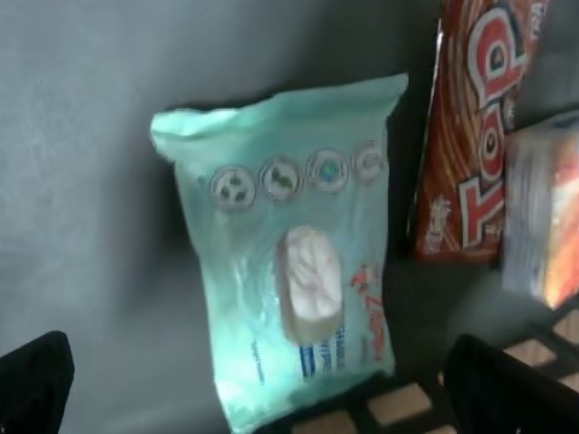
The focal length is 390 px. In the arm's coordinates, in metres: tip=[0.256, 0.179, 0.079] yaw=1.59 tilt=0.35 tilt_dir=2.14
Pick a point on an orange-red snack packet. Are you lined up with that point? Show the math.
Orange-red snack packet: pixel (491, 27)
Going straight down, the gripper lands at: (219, 286)
Offset right in the image ≈ 0.098 m
Offset up in the image ≈ 0.085 m
Image right, in the arm's axes = (cos(yaw), sin(yaw)) = (cos(1.59), sin(1.59)) = (-0.019, 1.000)
Image up, in the arm's axes = (-sin(yaw), cos(yaw)) = (-1.000, -0.019)
Move = offset right × image right + offset up × image up = 0.098 × (-0.019, 1.000) + 0.085 × (-1.000, -0.019) = (-0.087, 0.096) m
Goal = tip + move = (0.256, 0.179) + (-0.087, 0.096) = (0.169, 0.275) m
Length of the move = √((-0.087)² + 0.096²) = 0.130 m
Lined up (within 0.02 m)? 0.130 ≥ 0.02, so no
